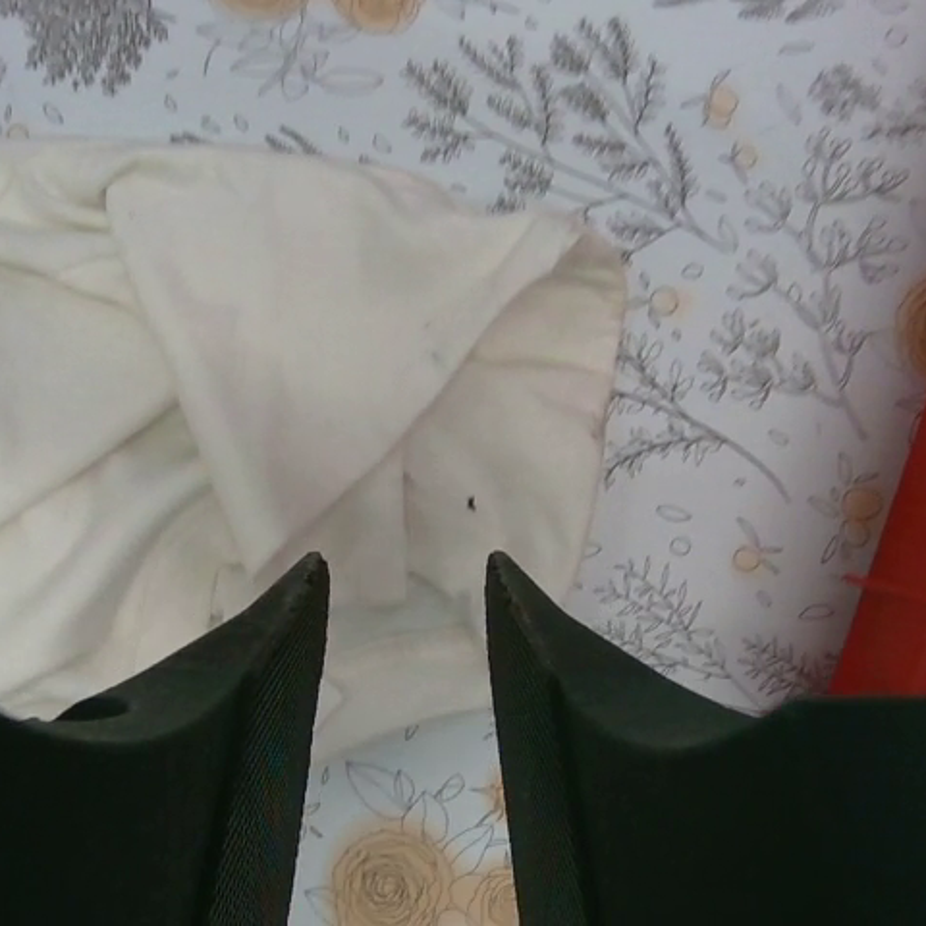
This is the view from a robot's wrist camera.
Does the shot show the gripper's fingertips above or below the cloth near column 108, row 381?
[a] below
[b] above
a
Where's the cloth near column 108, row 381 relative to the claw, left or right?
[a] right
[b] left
b
